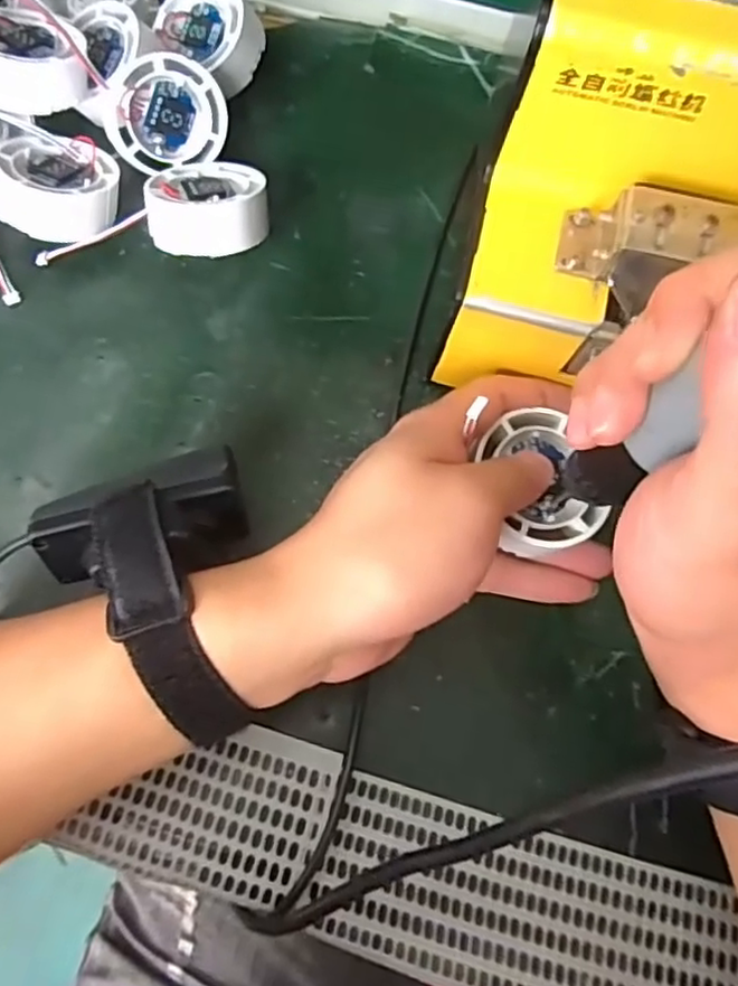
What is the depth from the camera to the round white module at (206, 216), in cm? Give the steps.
Edge pixels: (144, 209), (268, 209)
Actual size across the line of sight ≈ 5.7 cm
Size in pixels = 268 - 144 = 124 px
Focal length ≈ 720 px
Depth = focal length · actual size / size in pixels = 720 · 5.7 / 124 = 33.1 cm
